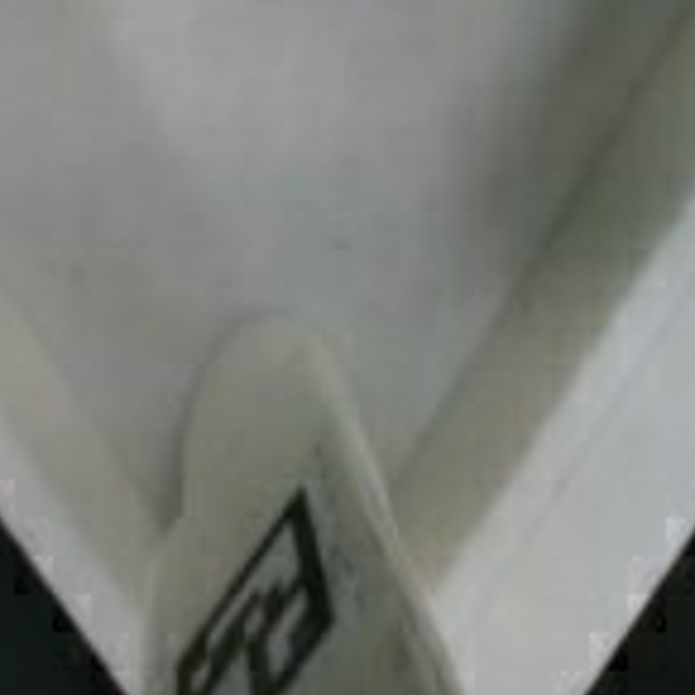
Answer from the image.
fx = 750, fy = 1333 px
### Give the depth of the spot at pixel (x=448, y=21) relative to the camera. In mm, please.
~134 mm

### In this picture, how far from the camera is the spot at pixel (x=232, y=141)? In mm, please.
~129 mm

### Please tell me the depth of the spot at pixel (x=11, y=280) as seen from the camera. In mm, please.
~125 mm

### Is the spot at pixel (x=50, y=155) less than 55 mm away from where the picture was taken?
No

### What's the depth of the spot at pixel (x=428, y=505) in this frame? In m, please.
~0.13 m

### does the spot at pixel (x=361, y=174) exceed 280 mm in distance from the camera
No

